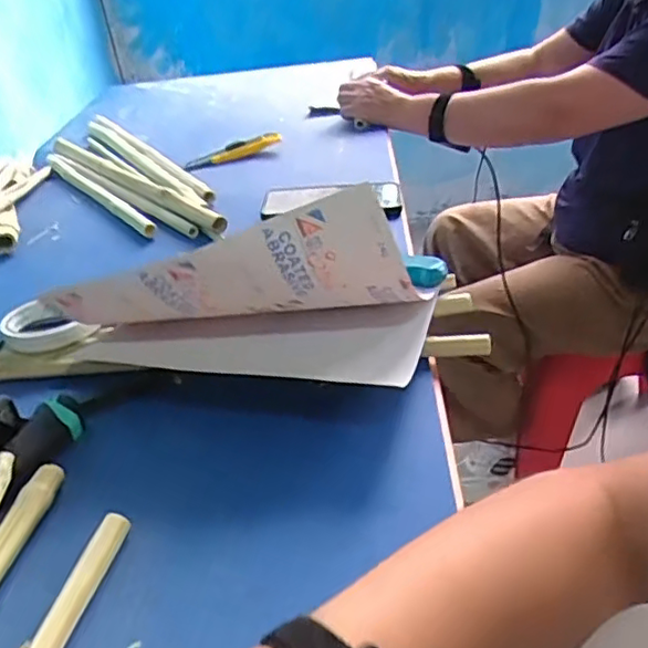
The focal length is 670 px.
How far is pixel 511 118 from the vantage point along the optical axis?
1.00 meters

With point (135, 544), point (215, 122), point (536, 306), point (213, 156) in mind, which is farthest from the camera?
point (215, 122)

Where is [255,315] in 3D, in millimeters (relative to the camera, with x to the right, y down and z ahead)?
(-56, -7, 547)

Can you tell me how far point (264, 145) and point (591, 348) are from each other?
628 mm

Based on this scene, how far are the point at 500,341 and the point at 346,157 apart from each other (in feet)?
1.38

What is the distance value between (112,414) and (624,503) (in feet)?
1.15

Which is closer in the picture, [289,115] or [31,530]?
[31,530]

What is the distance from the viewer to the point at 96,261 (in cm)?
73.5

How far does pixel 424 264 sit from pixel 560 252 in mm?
723

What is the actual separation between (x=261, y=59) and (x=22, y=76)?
2.974ft

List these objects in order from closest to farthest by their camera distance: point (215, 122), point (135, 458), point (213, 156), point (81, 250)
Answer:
point (135, 458) → point (81, 250) → point (213, 156) → point (215, 122)

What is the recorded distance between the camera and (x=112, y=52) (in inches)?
85.96

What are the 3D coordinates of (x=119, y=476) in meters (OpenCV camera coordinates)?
(-0.137, 0.102, 0.449)

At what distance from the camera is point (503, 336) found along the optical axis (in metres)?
1.14

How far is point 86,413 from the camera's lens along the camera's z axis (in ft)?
1.72

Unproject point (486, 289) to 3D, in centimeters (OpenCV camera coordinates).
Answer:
(27.8, -6.0, 115.2)

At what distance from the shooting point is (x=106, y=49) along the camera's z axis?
84.46 inches

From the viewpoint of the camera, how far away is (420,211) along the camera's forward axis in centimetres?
268.4

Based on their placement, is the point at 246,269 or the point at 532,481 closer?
the point at 532,481

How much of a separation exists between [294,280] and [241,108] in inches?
34.06

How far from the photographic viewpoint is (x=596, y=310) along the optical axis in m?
1.09

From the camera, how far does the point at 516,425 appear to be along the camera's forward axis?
133.3 centimetres
